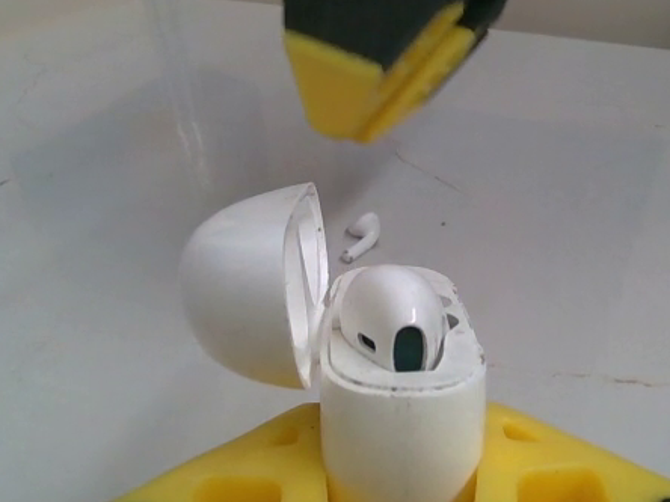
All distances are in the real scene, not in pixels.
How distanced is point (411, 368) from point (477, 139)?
1.137ft

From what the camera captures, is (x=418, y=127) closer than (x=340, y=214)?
No

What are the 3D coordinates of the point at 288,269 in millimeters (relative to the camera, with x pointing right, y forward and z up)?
(-5, 67, -2)

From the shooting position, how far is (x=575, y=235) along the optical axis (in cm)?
29.9

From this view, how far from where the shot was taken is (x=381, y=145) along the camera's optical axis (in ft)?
1.277

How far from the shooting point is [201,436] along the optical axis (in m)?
0.219

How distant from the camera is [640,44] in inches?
22.88

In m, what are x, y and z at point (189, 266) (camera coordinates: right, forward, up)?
(-0.017, 0.072, -0.002)

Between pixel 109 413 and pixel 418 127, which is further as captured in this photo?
pixel 418 127

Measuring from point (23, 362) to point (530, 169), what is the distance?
28.2cm

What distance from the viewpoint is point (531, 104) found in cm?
43.3

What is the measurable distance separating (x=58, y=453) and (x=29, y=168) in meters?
0.229

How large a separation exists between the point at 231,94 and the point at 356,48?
31.0 centimetres

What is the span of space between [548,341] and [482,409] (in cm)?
18.9

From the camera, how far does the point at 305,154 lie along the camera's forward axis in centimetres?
38.4

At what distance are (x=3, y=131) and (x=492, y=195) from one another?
0.339 m

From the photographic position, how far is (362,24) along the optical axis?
17.7 cm

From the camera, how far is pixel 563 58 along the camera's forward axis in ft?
1.680

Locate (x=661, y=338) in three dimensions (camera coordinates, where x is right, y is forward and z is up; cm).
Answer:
(13.8, 23.9, -3.7)

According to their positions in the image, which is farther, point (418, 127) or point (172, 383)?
point (418, 127)

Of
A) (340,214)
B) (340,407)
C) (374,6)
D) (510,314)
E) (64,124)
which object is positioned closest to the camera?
(340,407)

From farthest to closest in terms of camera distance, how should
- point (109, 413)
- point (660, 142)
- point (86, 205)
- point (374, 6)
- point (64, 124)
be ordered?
point (64, 124), point (660, 142), point (86, 205), point (109, 413), point (374, 6)

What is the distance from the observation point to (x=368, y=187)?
13.70 inches
